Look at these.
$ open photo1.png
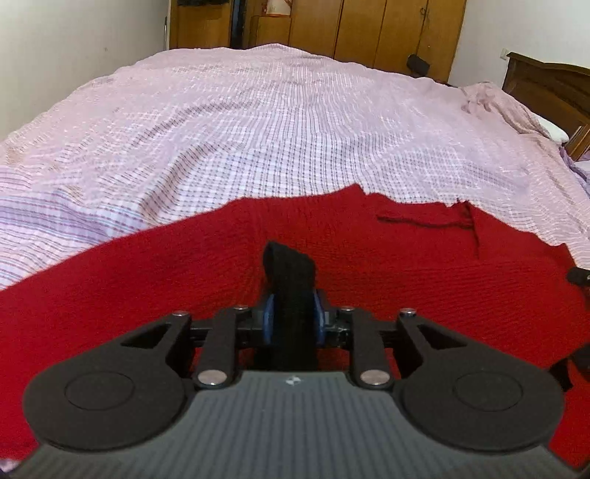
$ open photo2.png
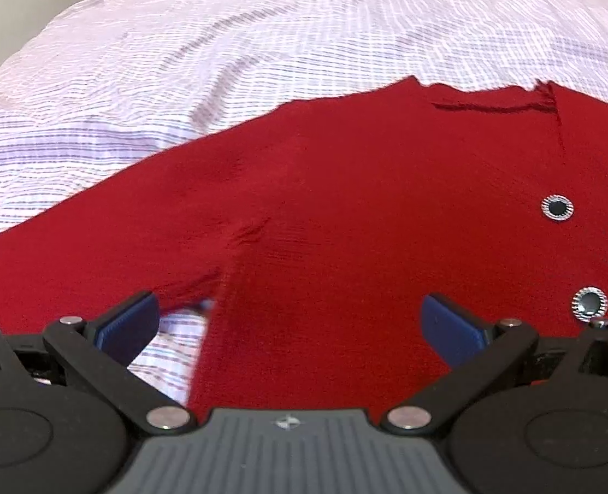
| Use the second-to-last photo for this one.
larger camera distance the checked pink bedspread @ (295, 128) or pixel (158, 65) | pixel (158, 65) |
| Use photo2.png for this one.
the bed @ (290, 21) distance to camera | 473mm |
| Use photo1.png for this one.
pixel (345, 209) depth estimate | 242mm |
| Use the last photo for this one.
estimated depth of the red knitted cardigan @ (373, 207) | 253mm |
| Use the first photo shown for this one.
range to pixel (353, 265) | 198mm |
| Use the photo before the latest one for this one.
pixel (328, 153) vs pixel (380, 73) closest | pixel (328, 153) |
